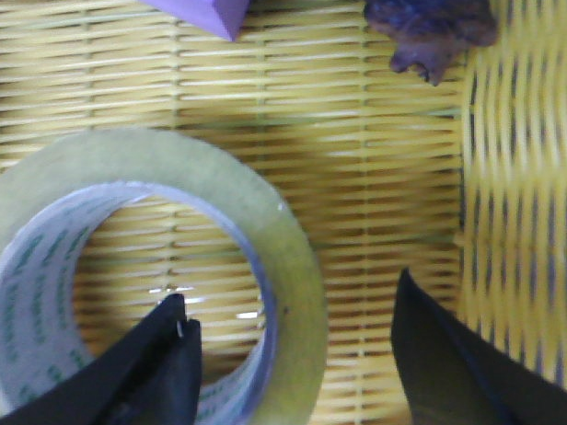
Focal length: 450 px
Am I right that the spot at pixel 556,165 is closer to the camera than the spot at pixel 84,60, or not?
yep
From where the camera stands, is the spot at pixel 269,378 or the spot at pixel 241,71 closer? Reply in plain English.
The spot at pixel 269,378 is closer to the camera.
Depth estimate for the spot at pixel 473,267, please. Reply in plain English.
About 6.5 in from the camera.
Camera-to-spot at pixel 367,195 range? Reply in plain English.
The depth is 6.8 in.
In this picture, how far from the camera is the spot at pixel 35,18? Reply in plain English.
Maybe 6.7 in.
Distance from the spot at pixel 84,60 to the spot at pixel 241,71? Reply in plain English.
That's roughly 2.3 in.
